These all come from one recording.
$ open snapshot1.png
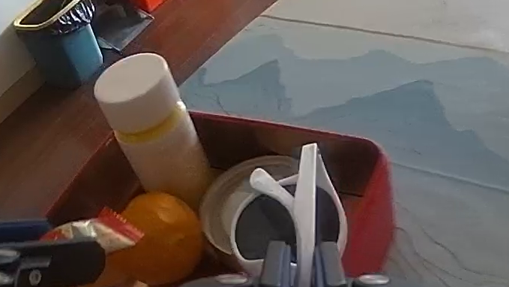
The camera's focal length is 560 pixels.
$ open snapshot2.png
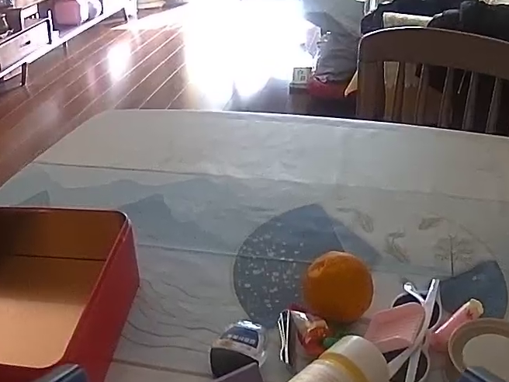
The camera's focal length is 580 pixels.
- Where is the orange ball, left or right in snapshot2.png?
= right
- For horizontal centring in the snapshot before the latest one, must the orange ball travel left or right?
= right
